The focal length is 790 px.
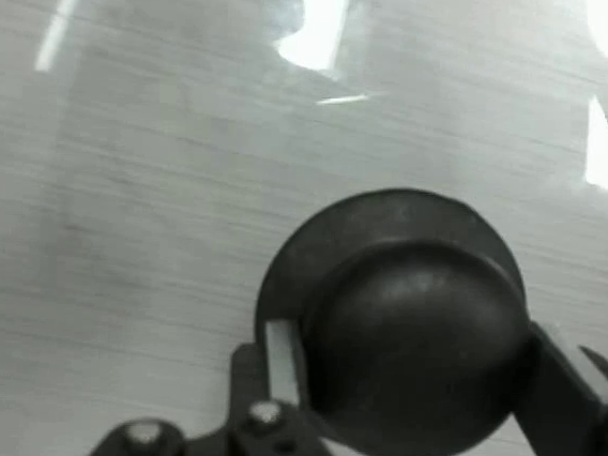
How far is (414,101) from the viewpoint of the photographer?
0.262m

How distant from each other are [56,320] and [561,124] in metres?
0.181

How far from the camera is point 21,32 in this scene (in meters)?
0.231

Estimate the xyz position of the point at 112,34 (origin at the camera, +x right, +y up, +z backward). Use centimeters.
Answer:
(-5.7, 5.8, -23.7)

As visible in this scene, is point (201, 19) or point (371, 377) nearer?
point (371, 377)

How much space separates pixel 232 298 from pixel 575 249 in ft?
0.405

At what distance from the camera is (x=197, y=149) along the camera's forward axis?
0.249 metres

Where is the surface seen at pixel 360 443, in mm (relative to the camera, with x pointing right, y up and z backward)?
(10, -41, -145)

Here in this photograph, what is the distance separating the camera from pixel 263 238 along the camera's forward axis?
0.259m

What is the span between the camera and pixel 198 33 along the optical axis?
24.2 cm

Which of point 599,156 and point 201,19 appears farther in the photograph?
point 599,156

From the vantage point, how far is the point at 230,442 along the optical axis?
122 mm

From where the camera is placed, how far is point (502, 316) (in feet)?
0.481

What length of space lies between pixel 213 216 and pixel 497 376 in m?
0.129

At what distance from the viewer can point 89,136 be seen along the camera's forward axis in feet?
0.792

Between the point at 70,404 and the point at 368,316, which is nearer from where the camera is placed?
the point at 368,316

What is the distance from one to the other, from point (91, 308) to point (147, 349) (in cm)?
2.3

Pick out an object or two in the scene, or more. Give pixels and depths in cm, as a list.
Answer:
- knob (416, 324): 14.0 cm
